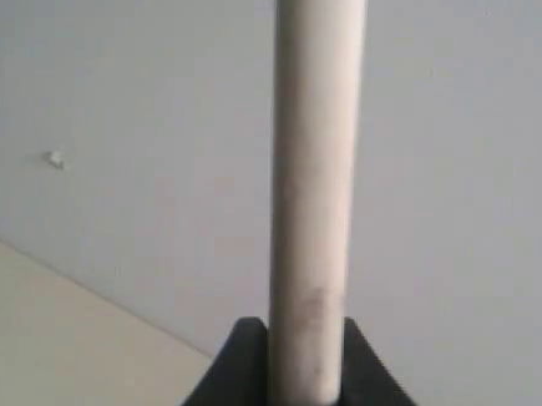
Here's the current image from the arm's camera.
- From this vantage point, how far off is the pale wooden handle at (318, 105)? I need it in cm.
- 7.5 centimeters.
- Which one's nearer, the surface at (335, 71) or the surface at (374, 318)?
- The surface at (335, 71).
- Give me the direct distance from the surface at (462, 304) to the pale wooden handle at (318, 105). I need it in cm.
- 43.4 centimeters.
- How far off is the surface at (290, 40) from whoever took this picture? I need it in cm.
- 7.4 centimeters.
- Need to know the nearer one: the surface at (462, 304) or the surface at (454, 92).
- The surface at (454, 92).
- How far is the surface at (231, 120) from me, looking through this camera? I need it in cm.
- 48.6 centimeters.
